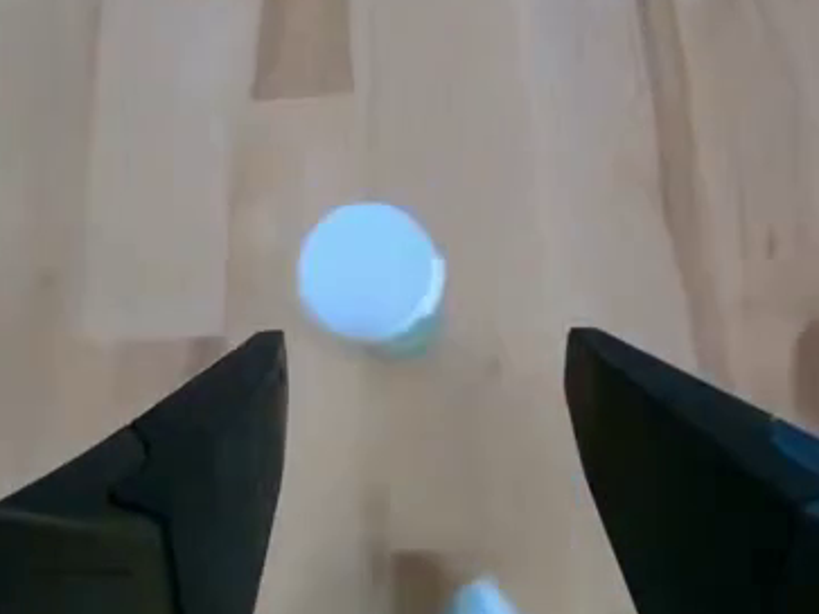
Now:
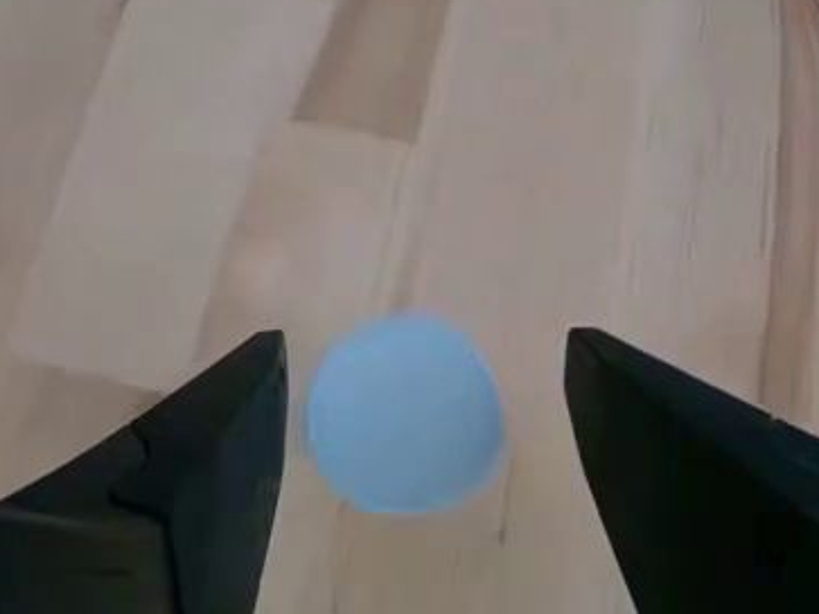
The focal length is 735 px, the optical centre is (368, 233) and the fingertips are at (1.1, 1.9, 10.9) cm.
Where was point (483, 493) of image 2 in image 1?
[473, 339]
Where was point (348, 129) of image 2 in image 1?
[299, 98]
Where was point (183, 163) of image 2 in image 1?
[177, 159]
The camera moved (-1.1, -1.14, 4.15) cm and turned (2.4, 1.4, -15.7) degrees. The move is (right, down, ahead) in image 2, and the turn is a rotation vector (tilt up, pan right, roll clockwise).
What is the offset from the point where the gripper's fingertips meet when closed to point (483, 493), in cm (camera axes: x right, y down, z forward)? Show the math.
Match in image 1: (473, 339)
Lens distortion: small
With the camera's turn undone = (473, 339) rotated by (-2.4, -1.4, 15.7) degrees = (419, 392)
Disparity in y = 392 - 493 = -101 px
Pixels from centre = 392 - 233 = 159 px
Depth = (focal length * move down - pixels from centre * move ahead) / disparity = (735 * (-1.14) - 159 * 4.15) / (-101) = (-837.9 - 659.85) / (-101) = -1497.75 / (-101) = 14.8 cm
Right of the camera = (x - centre x) * depth / focal length = (483 - 368) * 14.8 / 735 = 2.3 cm
Down from the camera = (y - centre y) * depth / focal length = (493 - 233) * 14.8 / 735 = 5.2 cm
Offset = (right, down, depth) - fingertips = (2.3, 5.2, 14.8) - (1.1, 1.9, 10.9) = (1.2, 3.3, 3.9) cm
Would closing now pinch that exact spot? no
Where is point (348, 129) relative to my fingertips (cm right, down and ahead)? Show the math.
Match in image 1: (299, 98)
Lens distortion: small
With the camera's turn undone = (299, 98) rotated by (-2.4, -1.4, 15.7) degrees = (316, 113)
Disparity in x = 316 - 348 = -32 px
Pixels from centre = 316 - 368 = -52 px
Depth = (focal length * move right - pixels from centre * move ahead) / disparity = (735 * (-1.1) - (-52) * 4.15) / (-32) = (-808.5 - (-215.8)) / (-32) = -592.7 / (-32) = 18.5 cm
Right of the camera = (x - centre x) * depth / focal length = (348 - 368) * 18.5 / 735 = -0.5 cm
Down from the camera = (y - centre y) * depth / focal length = (129 - 233) * 18.5 / 735 = -2.6 cm
Offset = (right, down, depth) - fingertips = (-0.5, -2.6, 18.5) - (1.1, 1.9, 10.9) = (-1.6, -4.5, 7.6) cm
Would closing now pinch that exact spot? no
